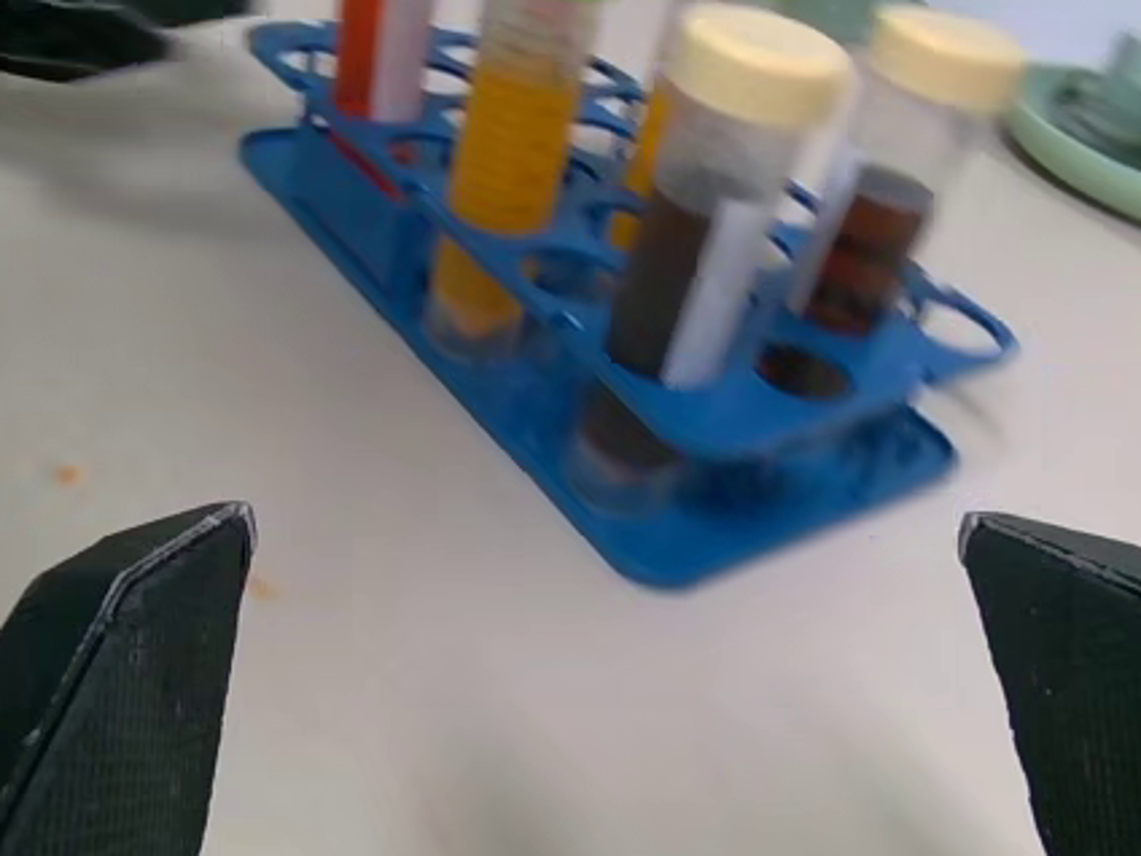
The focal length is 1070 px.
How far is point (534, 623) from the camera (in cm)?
23.6
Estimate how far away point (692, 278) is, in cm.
22.8
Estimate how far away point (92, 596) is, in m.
0.072
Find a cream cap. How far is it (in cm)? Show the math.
Location: (749, 63)
Edge pixels: (677, 40), (840, 94)
Span in the image = sqrt((840 - 677)^2 + (94 - 40)^2) = 172 px
Actual span: about 3.3 cm
Depth = focal length * actual span / span in the image = 1070 * 3.3 / 172 = 20.5 cm
